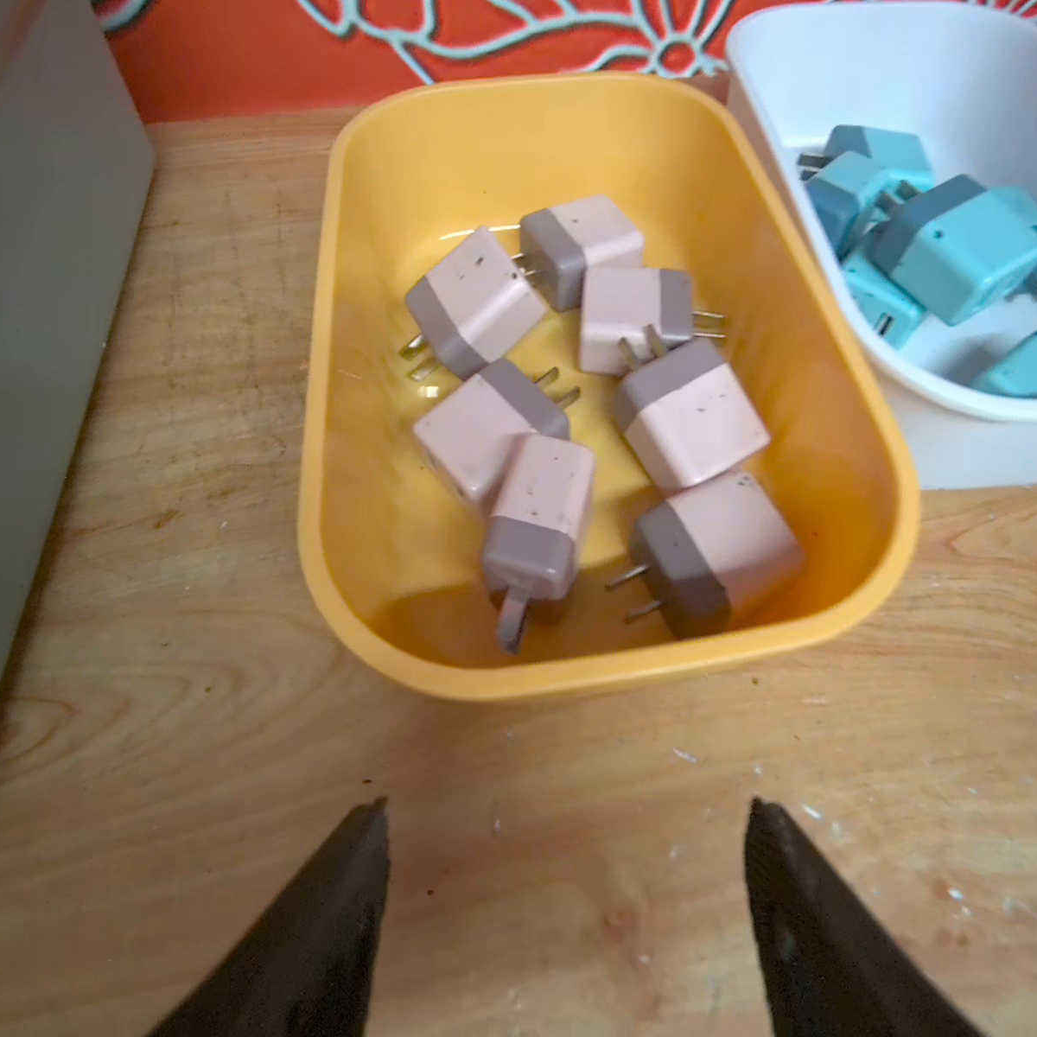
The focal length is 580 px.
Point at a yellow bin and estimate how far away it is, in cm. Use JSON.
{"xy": [459, 156], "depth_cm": 26.7}
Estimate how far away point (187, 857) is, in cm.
16.7
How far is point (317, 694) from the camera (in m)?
0.190
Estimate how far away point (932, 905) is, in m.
0.163
